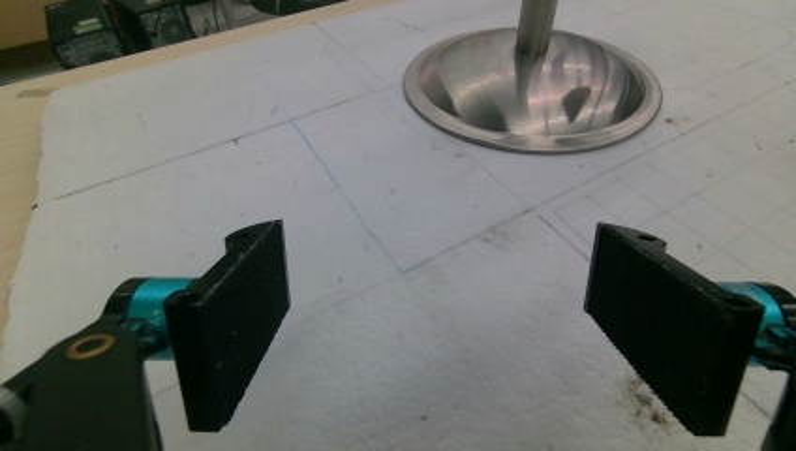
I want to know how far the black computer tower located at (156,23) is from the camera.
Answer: 134.2 cm
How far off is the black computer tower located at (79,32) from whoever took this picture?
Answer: 116.1 cm
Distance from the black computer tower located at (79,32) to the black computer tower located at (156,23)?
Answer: 24.3 cm
